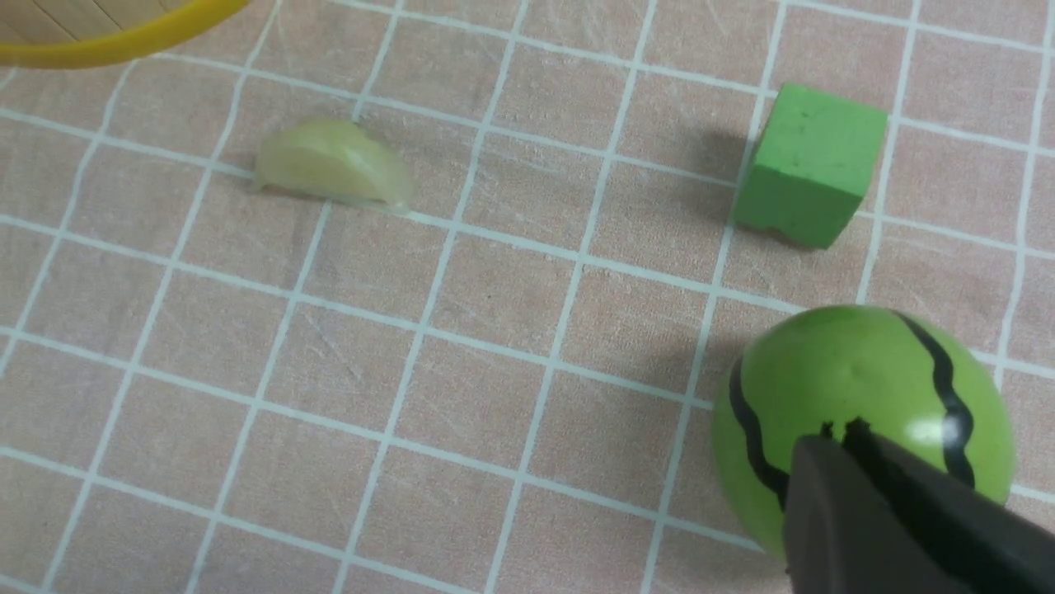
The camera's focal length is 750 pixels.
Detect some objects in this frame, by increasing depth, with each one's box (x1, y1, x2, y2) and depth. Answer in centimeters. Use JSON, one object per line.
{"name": "green ball", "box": [712, 305, 1015, 560], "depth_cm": 17.7}
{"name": "green cube", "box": [734, 83, 888, 249], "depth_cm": 23.0}
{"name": "pale green wedge", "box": [254, 119, 415, 214], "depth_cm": 25.8}

